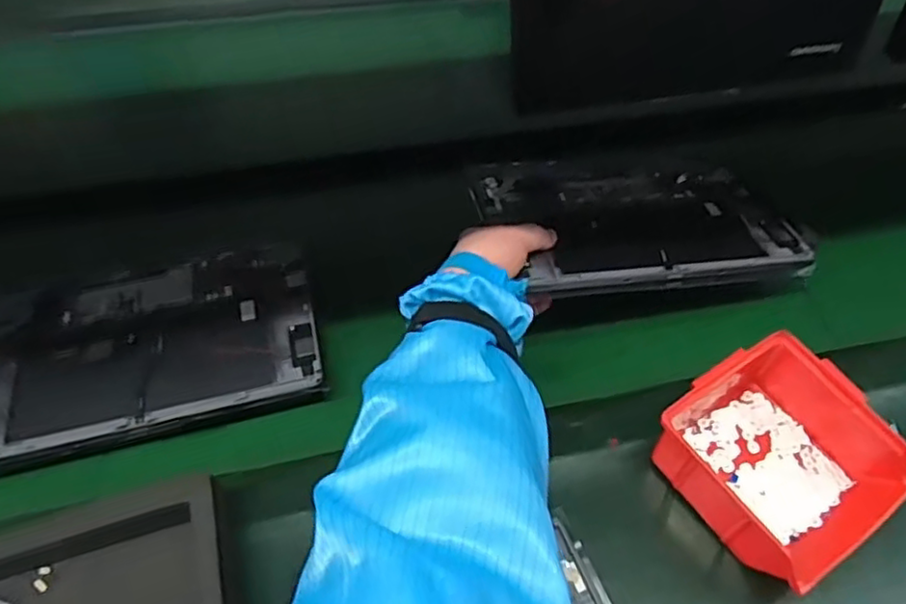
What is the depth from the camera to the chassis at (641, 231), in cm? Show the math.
Edge pixels: (483, 222), (793, 222)
Physical size parallel to the image plane ≈ 26.0 cm
Apparent size = 793 − 483 = 310 px
Focal length ≈ 670 px
Depth = focal length × physical size ÷ apparent size = 670 × 26.0 ÷ 310 = 56.2 cm
